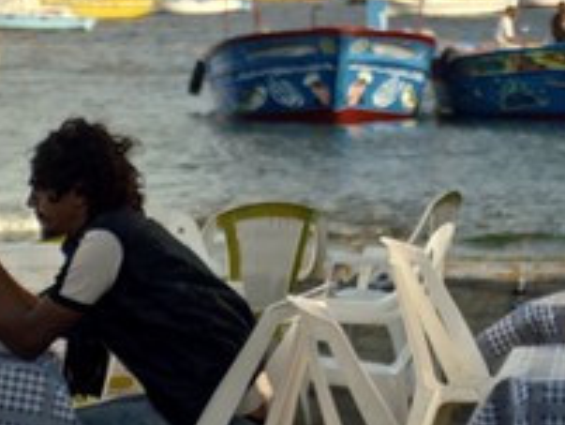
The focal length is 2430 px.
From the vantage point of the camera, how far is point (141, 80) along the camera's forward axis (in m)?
69.7

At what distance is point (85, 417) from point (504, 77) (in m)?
38.4

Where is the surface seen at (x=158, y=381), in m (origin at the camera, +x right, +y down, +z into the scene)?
(-0.25, 0.35, 5.03)

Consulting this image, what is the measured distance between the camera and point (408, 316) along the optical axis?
246 inches

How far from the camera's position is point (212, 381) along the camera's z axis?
5.04m

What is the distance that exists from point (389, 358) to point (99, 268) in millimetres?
5459

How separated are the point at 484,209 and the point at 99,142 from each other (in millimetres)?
24197

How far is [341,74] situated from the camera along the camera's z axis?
41012 mm

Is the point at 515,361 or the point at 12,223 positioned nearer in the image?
the point at 515,361

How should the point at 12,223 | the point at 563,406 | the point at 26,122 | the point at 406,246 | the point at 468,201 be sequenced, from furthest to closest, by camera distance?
1. the point at 26,122
2. the point at 468,201
3. the point at 12,223
4. the point at 406,246
5. the point at 563,406

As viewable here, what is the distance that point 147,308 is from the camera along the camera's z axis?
5.00 m

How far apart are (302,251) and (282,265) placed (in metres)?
0.09

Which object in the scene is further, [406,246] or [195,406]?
[406,246]

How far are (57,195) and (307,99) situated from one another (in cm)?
3632

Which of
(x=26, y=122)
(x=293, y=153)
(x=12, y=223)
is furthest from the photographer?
(x=26, y=122)

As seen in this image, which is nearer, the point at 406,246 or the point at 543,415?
the point at 543,415

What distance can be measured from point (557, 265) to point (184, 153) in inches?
1006

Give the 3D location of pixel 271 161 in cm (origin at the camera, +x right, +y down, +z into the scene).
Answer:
(-17, -76, 3656)

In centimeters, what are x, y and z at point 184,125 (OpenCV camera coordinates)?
(-192, -170, 4740)

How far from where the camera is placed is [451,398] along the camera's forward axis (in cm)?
649

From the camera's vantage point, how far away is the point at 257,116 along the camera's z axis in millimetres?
42885

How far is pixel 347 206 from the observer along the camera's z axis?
29.3m

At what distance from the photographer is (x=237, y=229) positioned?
8.43m
